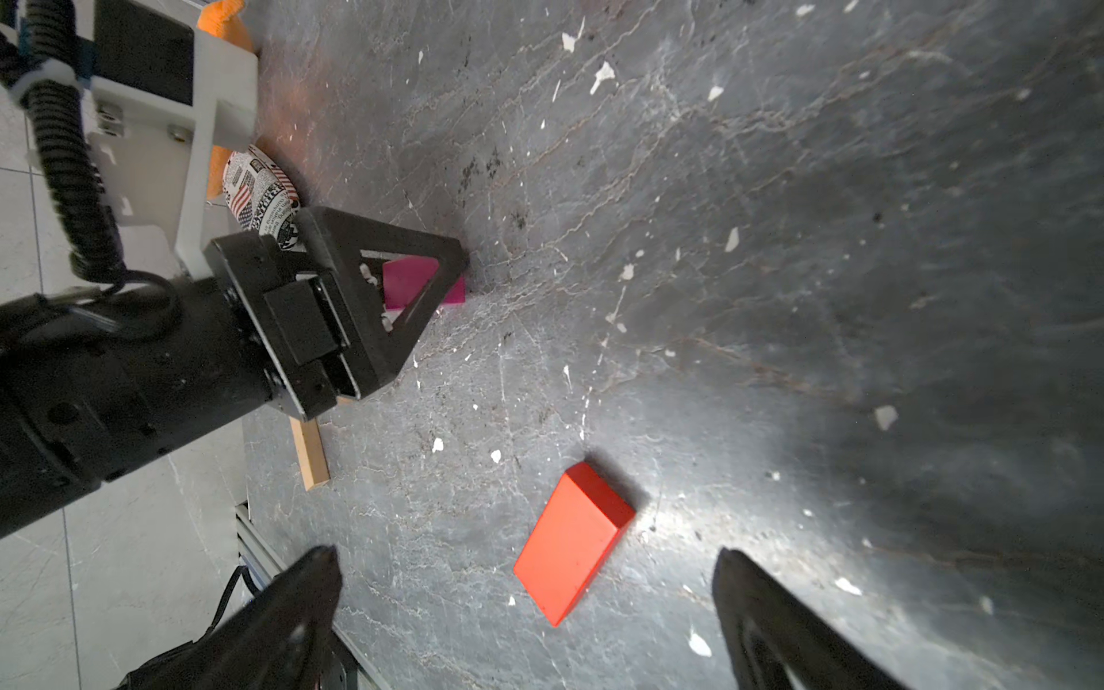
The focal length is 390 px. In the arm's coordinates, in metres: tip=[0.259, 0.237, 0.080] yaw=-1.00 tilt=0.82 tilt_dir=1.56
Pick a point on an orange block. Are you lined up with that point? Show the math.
Orange block: at (584, 521)
Spot straight below the gripper: (656, 482)
Offset right in the image ≈ -0.022 m
Offset up in the image ≈ -0.016 m
Image right, in the arm's axes = (cos(yaw), sin(yaw)) = (cos(-1.00), sin(-1.00)) = (0.540, -0.841)
Image up, in the arm's axes = (-sin(yaw), cos(yaw)) = (0.841, 0.540)
Move = offset right * image right + offset up * image up = -0.022 * (0.540, -0.841) + (-0.016) * (0.841, 0.540) = (-0.025, 0.010) m
New position = tip + move = (0.259, 0.237) + (-0.025, 0.010) = (0.234, 0.247) m
Length of the move = sqrt((-0.025)^2 + 0.010^2) = 0.027 m
Lined up (within 0.02 m)? 0.027 >= 0.02, so no
